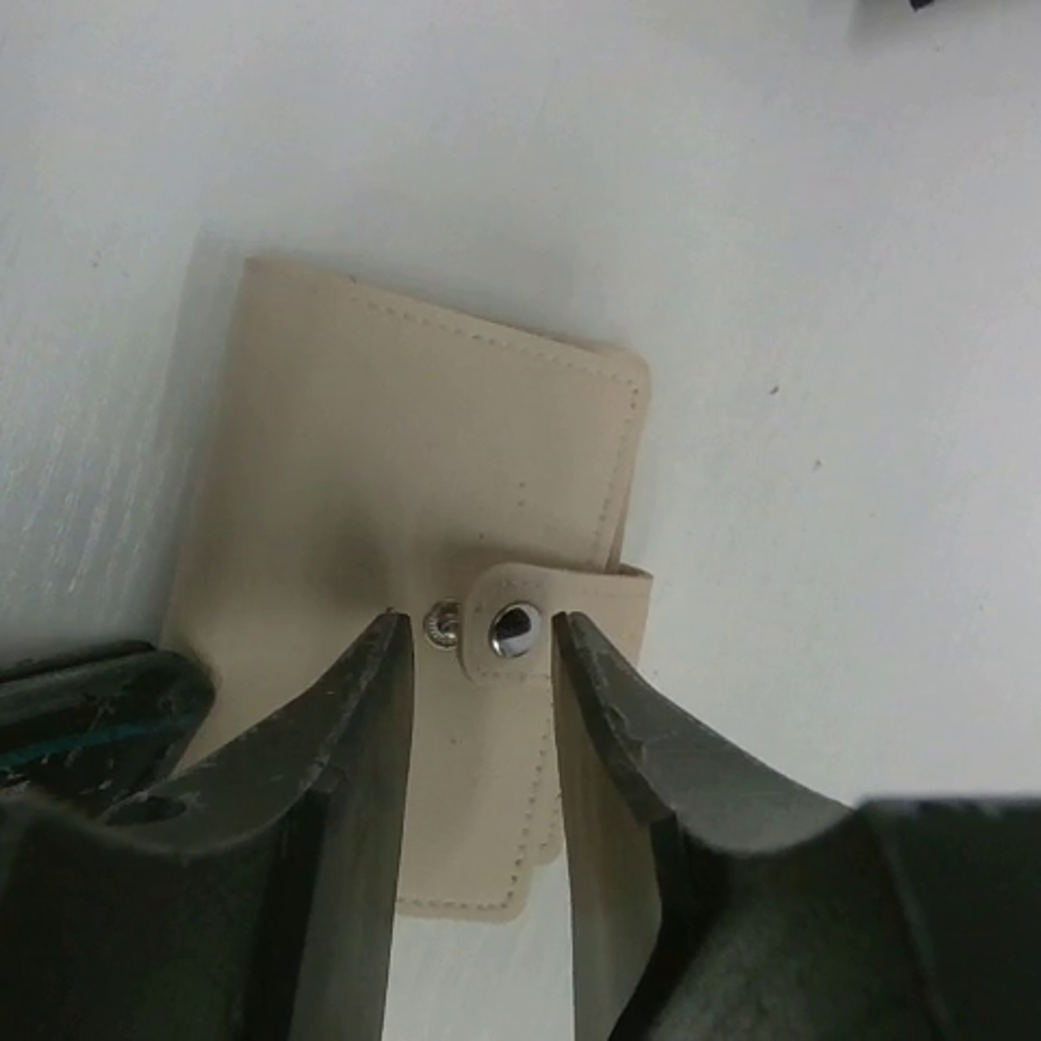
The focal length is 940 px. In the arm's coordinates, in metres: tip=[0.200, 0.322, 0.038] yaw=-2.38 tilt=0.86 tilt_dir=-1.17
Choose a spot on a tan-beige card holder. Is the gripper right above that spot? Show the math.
Tan-beige card holder: at (421, 467)
Where the gripper would land: (459, 618)
Offset right in the image ≈ -0.006 m
Offset up in the image ≈ 0.026 m
Image right, in the arm's axes = (cos(yaw), sin(yaw)) = (cos(-2.38), sin(-2.38)) = (-0.724, -0.690)
Image up, in the arm's axes = (-sin(yaw), cos(yaw)) = (0.690, -0.724)
Move = offset right · image right + offset up · image up = -0.006 · (-0.724, -0.690) + 0.026 · (0.690, -0.724) = (0.022, -0.015) m
New position = tip + move = (0.200, 0.322) + (0.022, -0.015) = (0.222, 0.307) m
Length of the move = √(0.022² + (-0.015)²) = 0.027 m
Lined up (within 0.02 m)? 0.027 ≥ 0.02, so no
